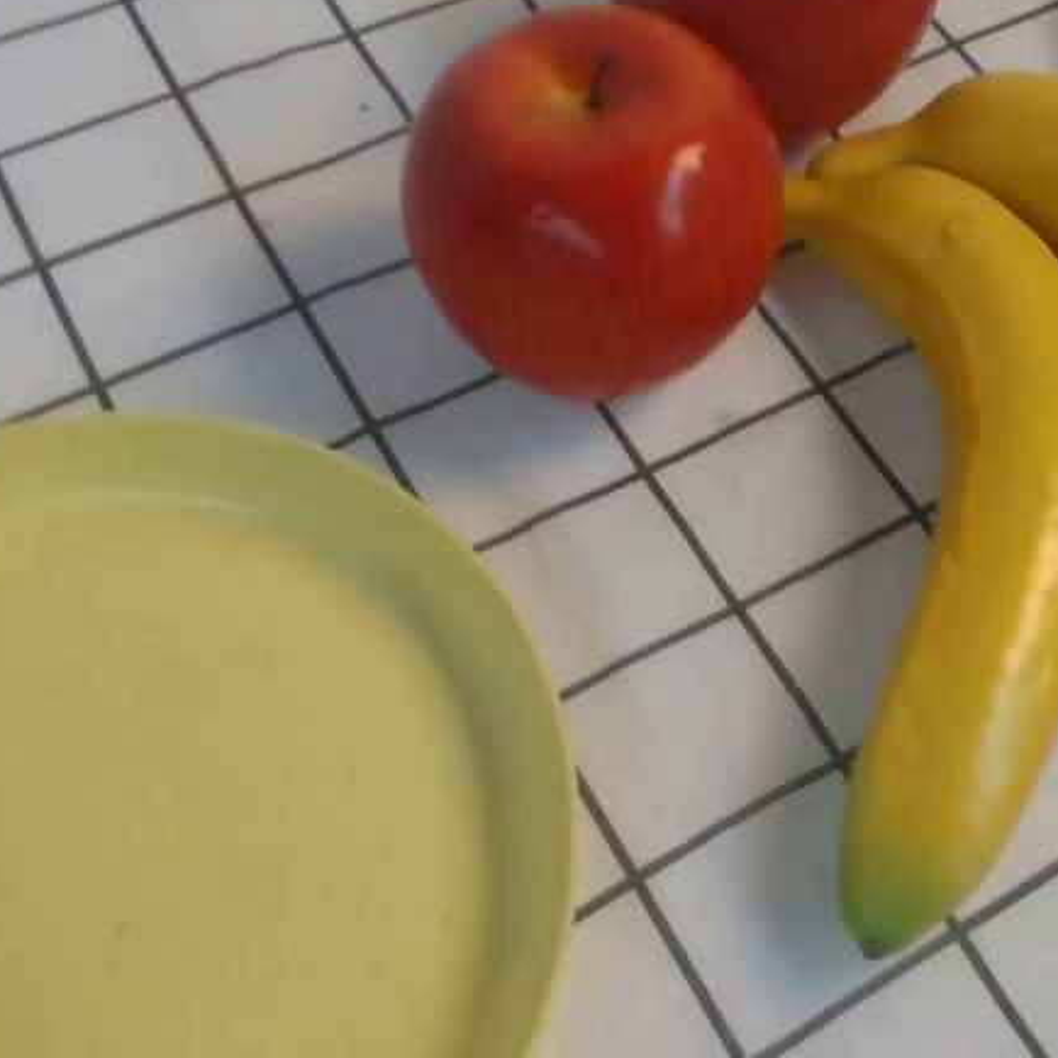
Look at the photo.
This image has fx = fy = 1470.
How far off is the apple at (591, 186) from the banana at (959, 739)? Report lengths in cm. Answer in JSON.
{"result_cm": 12.4}
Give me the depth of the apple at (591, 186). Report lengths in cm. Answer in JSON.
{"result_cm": 28.0}
